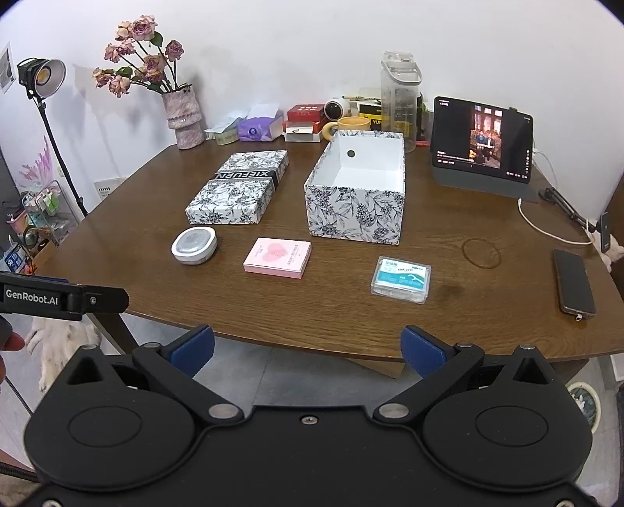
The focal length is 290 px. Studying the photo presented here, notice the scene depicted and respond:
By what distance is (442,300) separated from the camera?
378 mm

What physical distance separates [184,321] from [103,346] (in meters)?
1.183

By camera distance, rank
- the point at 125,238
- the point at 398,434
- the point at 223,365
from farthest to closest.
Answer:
the point at 223,365, the point at 125,238, the point at 398,434

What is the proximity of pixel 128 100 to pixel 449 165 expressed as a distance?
127.5 centimetres

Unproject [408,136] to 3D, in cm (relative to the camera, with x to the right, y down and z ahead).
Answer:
(27.3, -32.2, 70.8)

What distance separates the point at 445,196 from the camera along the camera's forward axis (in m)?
0.565

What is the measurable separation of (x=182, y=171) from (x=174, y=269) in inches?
18.10

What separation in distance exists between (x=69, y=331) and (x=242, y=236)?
4.149 ft

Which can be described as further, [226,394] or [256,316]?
[226,394]

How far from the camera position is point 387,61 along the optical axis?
0.591m

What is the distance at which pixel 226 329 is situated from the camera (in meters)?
0.381

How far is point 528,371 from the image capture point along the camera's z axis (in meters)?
0.066

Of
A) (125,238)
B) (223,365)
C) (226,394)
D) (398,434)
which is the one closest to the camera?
(398,434)

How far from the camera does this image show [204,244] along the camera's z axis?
1.562 feet

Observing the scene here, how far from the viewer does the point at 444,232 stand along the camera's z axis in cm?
48.2

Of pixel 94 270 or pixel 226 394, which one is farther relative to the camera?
pixel 226 394

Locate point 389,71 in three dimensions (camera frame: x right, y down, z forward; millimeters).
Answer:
(202, -456, 594)

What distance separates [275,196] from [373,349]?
0.401 meters

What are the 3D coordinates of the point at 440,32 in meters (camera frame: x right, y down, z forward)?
(0.394, -0.660, 0.601)

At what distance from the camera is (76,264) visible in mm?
536

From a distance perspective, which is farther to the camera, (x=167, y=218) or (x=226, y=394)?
(x=226, y=394)

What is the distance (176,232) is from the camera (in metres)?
0.567

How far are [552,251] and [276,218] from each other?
0.556 m
